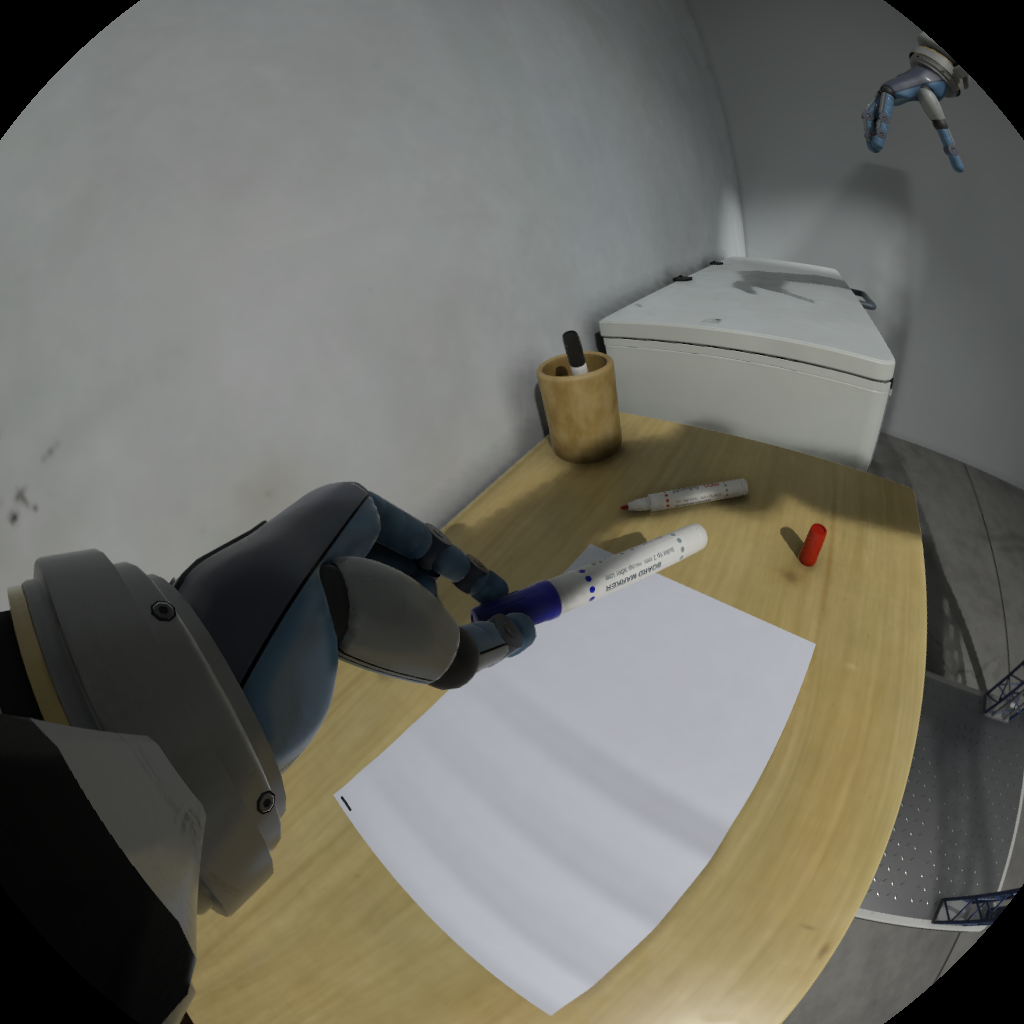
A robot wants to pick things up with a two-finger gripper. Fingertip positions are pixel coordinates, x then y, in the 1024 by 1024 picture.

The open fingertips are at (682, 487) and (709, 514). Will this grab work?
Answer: Yes

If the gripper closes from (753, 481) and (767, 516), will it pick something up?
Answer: No

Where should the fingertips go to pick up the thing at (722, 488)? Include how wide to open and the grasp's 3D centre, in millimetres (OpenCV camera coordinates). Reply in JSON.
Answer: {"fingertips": [[682, 485], [690, 520]], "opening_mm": 51, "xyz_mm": [166, -9, 337]}

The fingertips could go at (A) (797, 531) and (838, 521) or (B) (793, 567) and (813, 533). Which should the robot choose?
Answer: B

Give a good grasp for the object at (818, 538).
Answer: [[791, 545], [827, 563]]

